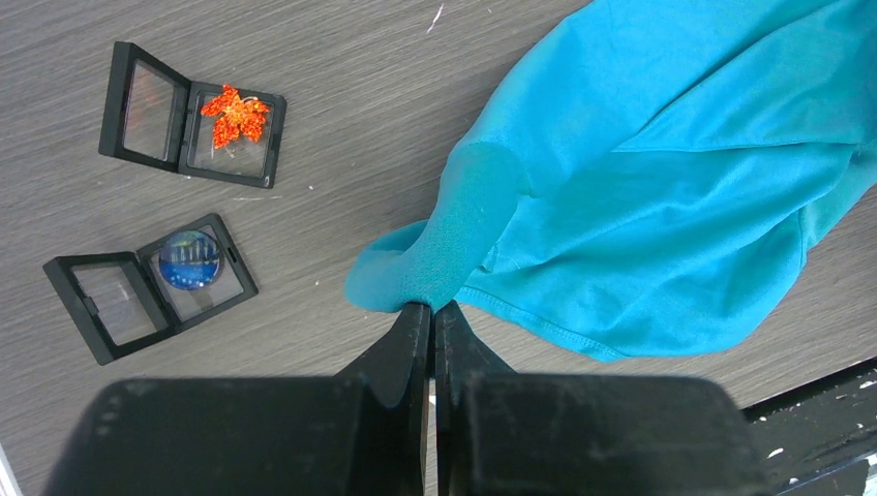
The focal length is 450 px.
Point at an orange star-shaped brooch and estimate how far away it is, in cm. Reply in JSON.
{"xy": [242, 121], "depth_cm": 32.0}
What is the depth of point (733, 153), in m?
0.329
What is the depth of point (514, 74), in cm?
29.1
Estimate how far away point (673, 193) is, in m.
0.325
